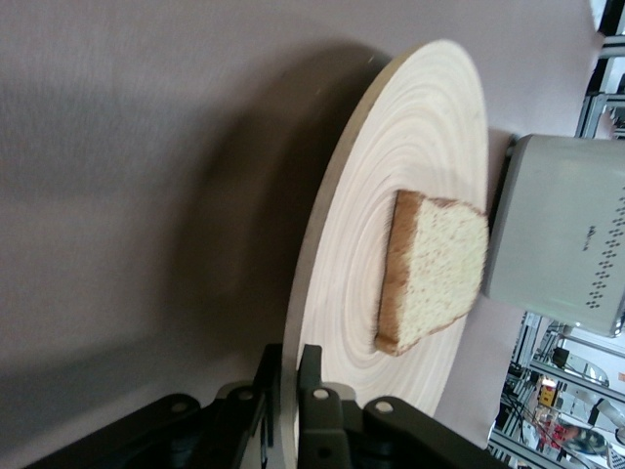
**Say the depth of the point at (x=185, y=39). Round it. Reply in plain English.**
The distance from the camera to the point at (x=185, y=39) is 0.14 m.

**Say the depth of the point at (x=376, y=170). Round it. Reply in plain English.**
The distance from the camera to the point at (x=376, y=170) is 0.21 m.

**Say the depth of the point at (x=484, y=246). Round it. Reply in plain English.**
The distance from the camera to the point at (x=484, y=246) is 0.34 m.

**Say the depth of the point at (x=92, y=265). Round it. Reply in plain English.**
The distance from the camera to the point at (x=92, y=265) is 0.13 m.

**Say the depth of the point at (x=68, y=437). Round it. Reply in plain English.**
The distance from the camera to the point at (x=68, y=437) is 0.14 m.

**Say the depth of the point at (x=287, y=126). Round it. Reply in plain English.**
The distance from the camera to the point at (x=287, y=126) is 0.19 m.

